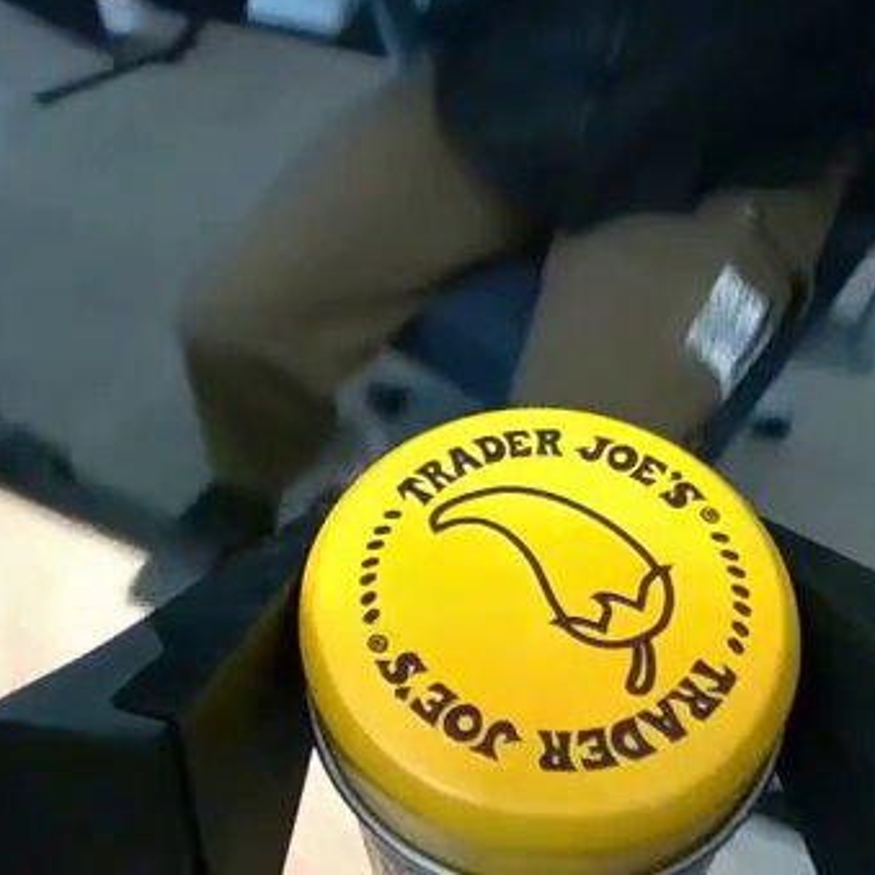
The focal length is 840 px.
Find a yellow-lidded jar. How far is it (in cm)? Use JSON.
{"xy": [545, 623], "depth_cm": 7.5}
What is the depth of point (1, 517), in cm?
35.1
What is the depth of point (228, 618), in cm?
7.5
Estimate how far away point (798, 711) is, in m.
0.085
